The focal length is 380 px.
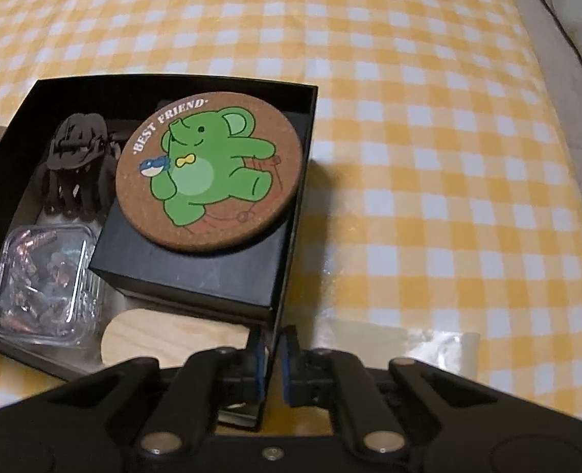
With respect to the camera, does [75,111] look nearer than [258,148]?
No

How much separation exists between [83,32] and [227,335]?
340mm

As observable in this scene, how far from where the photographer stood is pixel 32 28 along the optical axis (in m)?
0.311

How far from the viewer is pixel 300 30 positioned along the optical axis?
30.1 cm

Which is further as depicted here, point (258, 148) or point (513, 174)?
point (513, 174)

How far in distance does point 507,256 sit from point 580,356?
9.9 cm

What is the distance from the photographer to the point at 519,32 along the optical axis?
32.0cm

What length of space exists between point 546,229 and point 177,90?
279 mm

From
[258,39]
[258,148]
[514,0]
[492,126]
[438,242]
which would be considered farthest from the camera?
[514,0]

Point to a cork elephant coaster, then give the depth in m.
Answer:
(211, 171), 0.185 m

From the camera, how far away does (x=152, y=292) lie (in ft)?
0.610

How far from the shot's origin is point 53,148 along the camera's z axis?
0.680 feet

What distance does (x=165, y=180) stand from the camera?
183mm

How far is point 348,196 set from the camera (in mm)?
248

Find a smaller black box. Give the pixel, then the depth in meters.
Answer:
(196, 273), 0.173 meters

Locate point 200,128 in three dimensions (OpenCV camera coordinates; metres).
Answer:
(-0.049, -0.059, 0.197)

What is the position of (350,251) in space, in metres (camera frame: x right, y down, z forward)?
(0.037, 0.009, 0.234)

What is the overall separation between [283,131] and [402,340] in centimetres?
13.6

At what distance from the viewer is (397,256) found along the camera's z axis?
0.233 m
